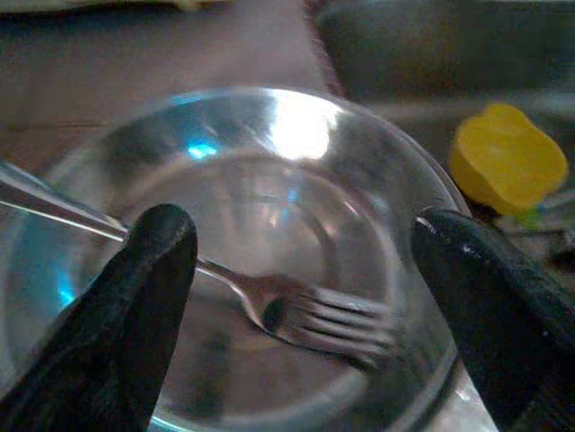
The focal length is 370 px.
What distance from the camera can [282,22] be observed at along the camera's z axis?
298 mm

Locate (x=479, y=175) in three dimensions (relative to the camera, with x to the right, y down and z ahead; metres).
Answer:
(0.182, -0.039, 0.344)

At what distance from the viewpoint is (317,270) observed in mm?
162

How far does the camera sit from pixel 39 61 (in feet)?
0.812

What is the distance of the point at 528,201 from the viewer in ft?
1.088

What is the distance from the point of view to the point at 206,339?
142 millimetres

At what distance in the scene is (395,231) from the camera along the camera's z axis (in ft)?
0.563

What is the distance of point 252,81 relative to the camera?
0.247 m

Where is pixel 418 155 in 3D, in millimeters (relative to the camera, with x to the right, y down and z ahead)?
(58, -27, 162)

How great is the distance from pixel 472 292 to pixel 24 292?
0.519ft

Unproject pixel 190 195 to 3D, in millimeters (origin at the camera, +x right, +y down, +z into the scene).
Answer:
(-50, -10, 183)

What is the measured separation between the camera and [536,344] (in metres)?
0.059

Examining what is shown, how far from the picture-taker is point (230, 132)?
191 mm

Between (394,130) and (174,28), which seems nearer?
(394,130)

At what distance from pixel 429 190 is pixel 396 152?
24mm

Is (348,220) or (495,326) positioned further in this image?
(348,220)

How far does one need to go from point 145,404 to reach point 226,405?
0.067 meters

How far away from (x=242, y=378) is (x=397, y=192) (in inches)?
4.23

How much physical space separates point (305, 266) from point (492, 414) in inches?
3.85

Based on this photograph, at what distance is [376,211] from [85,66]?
0.723ft

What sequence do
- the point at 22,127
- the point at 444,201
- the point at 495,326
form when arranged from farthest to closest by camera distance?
the point at 22,127 > the point at 444,201 > the point at 495,326

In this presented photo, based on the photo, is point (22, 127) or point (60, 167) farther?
point (22, 127)

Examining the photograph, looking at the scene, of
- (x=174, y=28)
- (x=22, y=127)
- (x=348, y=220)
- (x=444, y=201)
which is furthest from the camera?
(x=174, y=28)
